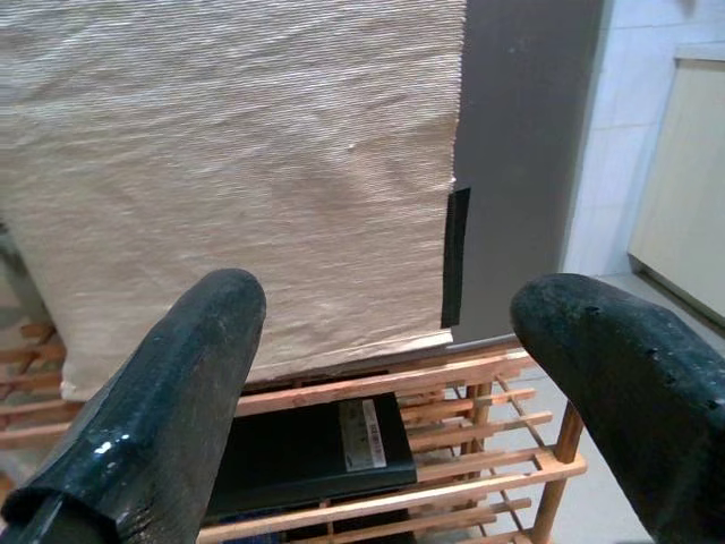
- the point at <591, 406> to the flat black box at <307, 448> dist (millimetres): 465
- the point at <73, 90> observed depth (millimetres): 266
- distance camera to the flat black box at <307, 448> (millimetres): 501
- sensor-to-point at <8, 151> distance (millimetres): 278
